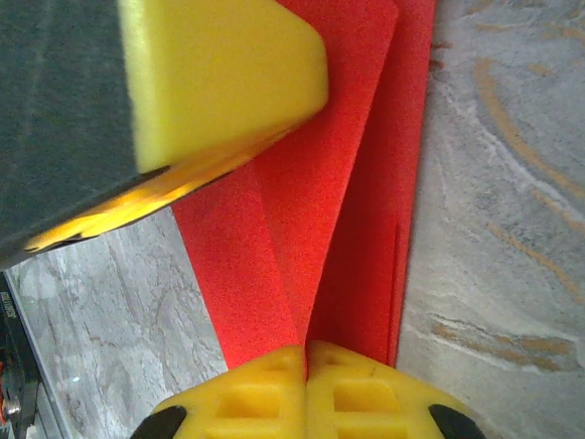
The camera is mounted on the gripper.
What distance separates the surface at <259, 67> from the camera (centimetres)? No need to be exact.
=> Approximately 6 cm.
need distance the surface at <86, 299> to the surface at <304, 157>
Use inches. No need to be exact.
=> Around 7 in, point to point.
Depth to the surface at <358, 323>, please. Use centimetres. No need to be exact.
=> I'd estimate 9 cm.
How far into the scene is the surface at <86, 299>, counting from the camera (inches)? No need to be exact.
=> Maybe 9 in.
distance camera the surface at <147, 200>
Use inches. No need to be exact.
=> About 3 in from the camera.
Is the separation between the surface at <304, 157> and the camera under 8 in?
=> yes
